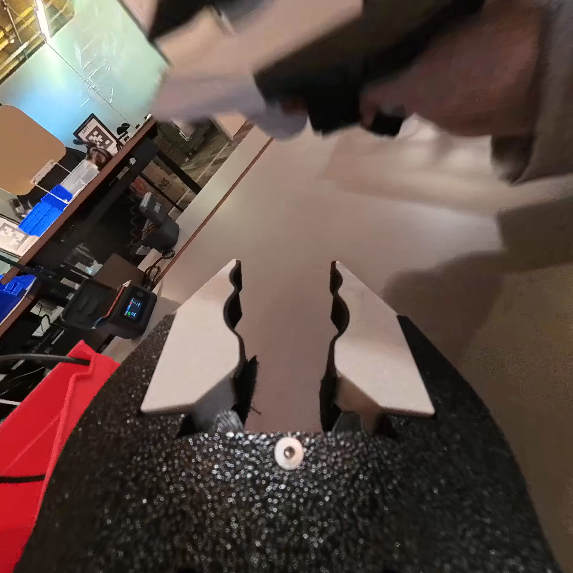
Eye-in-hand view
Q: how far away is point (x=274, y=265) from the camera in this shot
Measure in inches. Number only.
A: 10.7
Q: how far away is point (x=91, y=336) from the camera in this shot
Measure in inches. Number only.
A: 19.0
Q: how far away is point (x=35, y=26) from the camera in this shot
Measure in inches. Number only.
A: 94.5
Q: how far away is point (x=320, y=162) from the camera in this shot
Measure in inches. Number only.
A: 13.1
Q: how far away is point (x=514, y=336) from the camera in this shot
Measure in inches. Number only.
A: 4.9
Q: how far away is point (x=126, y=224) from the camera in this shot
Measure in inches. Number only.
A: 63.2
